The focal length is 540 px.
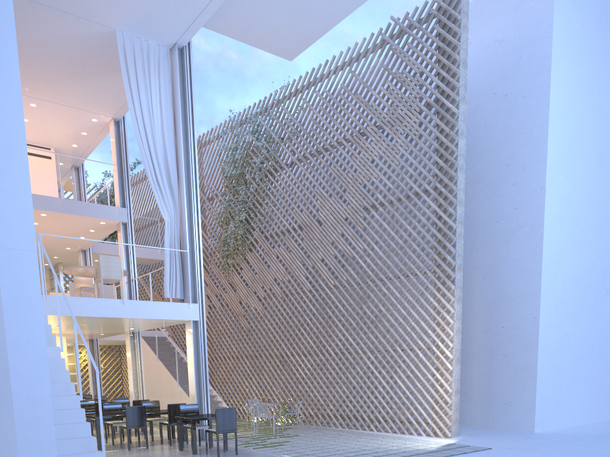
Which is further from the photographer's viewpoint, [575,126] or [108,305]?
[575,126]

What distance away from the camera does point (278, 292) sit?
7.36 m

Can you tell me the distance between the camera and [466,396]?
6.22m

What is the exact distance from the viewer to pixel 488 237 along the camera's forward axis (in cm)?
644

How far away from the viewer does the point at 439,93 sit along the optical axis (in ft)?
19.9

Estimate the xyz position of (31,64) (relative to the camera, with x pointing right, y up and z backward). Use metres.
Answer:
(-2.68, 1.47, -6.42)

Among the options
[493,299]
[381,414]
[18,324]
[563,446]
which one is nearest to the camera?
[18,324]

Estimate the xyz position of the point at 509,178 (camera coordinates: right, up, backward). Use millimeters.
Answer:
(2171, 479, -6386)

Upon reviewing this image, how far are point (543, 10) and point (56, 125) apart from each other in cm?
556

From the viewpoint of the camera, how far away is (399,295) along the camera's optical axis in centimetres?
591

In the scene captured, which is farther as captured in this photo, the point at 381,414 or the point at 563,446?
the point at 381,414

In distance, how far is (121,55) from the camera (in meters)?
5.87

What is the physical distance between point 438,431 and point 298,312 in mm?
2557

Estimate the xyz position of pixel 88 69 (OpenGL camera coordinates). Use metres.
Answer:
(-2.16, 1.46, -6.51)

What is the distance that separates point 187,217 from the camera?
5.83 metres

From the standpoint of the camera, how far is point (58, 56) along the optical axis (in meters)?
6.29

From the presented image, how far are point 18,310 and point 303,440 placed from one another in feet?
10.1

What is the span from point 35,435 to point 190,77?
4.13m

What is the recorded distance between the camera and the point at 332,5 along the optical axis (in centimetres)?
604

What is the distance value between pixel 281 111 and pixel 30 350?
545cm

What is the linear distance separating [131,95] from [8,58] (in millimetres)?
2634

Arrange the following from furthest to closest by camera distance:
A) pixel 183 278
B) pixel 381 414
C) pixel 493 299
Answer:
pixel 381 414, pixel 493 299, pixel 183 278

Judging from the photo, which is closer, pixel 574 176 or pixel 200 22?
pixel 200 22
